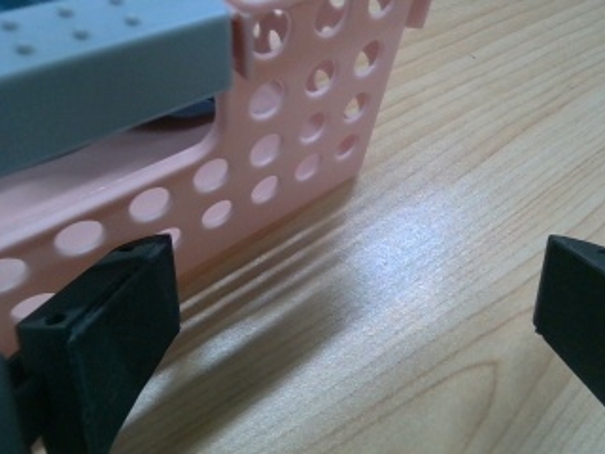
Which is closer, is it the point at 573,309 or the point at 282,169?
the point at 573,309

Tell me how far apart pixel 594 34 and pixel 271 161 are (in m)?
0.229

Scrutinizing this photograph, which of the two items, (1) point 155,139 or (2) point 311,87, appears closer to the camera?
(2) point 311,87

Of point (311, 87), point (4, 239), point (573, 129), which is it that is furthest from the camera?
point (573, 129)

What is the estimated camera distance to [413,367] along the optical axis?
10.9 cm

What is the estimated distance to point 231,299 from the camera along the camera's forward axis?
0.388 feet

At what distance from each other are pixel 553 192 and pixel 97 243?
5.96 inches

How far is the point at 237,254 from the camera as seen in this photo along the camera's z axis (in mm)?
127

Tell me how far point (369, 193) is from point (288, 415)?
78mm

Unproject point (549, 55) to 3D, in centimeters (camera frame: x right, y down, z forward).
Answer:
(12.9, -9.0, 20.7)

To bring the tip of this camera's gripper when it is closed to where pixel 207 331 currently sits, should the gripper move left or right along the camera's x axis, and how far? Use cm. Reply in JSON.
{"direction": "left", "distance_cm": 4.1}

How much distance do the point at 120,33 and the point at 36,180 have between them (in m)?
0.112

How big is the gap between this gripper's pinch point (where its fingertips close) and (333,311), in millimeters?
20

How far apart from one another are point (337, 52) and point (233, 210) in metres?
0.048

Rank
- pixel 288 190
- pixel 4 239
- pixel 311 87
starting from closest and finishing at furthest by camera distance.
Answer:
pixel 4 239, pixel 311 87, pixel 288 190

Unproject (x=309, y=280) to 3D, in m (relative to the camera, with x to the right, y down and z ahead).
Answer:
(0.002, 0.016, 0.123)

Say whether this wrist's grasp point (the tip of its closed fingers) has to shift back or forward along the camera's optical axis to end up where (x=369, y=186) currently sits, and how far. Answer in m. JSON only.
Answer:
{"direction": "forward", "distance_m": 0.035}

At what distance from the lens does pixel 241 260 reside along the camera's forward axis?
126 mm

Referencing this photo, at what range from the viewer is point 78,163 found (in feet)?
0.472

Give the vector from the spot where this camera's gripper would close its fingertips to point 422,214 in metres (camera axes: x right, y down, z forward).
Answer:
(0.026, -0.011, 0.028)

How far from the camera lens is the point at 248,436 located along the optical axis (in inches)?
3.85

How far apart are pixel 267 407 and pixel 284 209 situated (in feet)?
0.188

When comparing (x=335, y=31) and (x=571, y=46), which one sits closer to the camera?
(x=335, y=31)

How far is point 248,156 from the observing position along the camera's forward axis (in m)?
0.098

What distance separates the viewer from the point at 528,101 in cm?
18.2

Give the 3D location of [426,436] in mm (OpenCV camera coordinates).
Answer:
(31, 51, 99)

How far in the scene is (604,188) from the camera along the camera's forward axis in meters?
0.152
